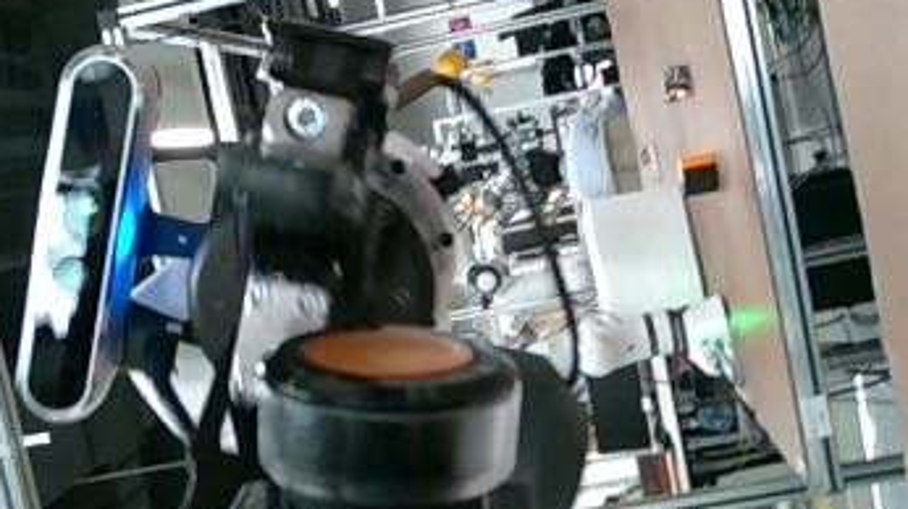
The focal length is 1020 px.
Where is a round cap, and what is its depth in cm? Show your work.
Pixel: (387, 363)
Opposite edges: (303, 354), (473, 354)
Size in pixels = 473 - 303 = 170 px
Actual size: about 2.5 cm
Distance from the camera = focal length * actual size / size in pixels = 1020 * 2.5 / 170 = 15.0 cm
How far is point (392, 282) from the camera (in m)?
0.290
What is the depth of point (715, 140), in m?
2.357
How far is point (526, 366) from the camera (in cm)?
34.4
